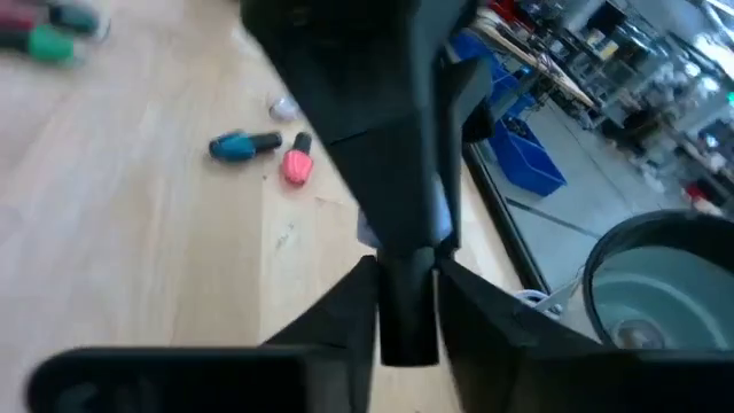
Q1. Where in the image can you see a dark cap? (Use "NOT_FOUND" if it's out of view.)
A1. (408, 310)

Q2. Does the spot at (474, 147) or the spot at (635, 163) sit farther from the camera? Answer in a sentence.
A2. For the spot at (474, 147) versus the spot at (635, 163), the deeper object is the spot at (635, 163).

